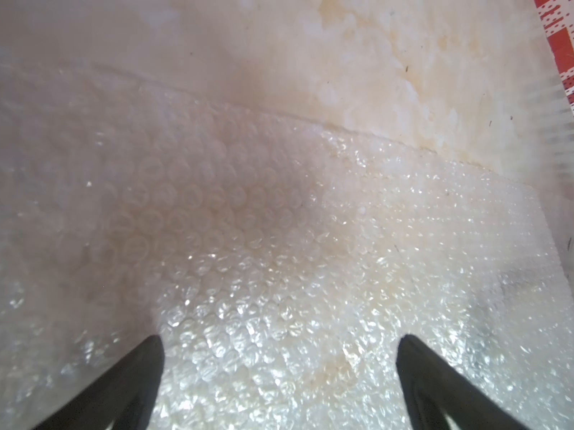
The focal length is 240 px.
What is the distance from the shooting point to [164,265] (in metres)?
0.102

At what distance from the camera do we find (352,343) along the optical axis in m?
0.159

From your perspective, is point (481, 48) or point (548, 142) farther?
point (548, 142)

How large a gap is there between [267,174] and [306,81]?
2.17 inches

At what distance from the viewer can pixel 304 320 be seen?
0.458 ft

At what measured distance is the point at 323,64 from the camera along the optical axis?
14.0 centimetres

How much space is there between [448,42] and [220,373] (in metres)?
0.277

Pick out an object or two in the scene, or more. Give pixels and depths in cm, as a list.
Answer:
- bubble wrap (267,242): 12.6 cm

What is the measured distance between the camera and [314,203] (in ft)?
0.460

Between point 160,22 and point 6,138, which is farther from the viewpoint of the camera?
point 160,22

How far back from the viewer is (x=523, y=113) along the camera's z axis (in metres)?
0.279

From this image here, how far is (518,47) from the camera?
0.267 metres

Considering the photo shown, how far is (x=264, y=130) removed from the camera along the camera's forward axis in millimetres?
123

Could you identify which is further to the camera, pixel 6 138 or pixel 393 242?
pixel 393 242

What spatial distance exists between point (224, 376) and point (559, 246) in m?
0.475

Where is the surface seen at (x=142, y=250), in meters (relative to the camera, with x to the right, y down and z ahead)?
(-0.060, 0.014, 0.098)

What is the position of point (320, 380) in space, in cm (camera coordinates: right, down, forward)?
(2.0, 9.3, 14.7)

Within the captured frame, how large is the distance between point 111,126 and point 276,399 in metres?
0.147
